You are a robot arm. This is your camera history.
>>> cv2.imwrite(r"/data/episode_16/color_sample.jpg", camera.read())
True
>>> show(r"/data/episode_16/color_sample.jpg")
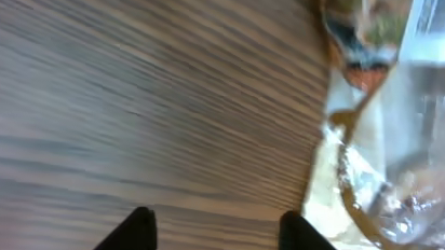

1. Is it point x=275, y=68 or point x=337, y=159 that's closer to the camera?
point x=275, y=68
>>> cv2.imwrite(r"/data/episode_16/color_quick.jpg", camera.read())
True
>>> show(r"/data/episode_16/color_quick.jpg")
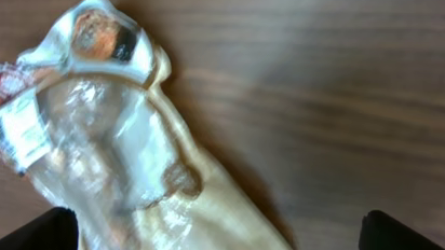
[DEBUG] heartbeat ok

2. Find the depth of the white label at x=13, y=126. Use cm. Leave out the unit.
20.1
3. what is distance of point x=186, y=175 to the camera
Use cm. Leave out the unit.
19.4
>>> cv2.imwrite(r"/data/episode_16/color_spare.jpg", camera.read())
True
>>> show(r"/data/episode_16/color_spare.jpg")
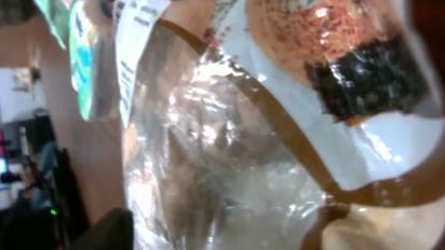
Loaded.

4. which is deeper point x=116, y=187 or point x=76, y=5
point x=116, y=187
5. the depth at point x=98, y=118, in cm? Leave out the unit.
24.2
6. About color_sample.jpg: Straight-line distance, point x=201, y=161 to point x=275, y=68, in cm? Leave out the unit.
5.1
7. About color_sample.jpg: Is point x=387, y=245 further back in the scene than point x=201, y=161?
yes
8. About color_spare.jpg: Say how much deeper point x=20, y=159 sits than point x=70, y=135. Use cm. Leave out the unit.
187.2
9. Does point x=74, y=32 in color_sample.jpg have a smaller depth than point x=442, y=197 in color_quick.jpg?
yes
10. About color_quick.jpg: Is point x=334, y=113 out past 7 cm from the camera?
yes
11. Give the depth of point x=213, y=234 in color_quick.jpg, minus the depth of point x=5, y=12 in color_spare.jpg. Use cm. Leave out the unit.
-31.9
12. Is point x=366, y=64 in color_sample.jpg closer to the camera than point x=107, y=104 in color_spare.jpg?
yes
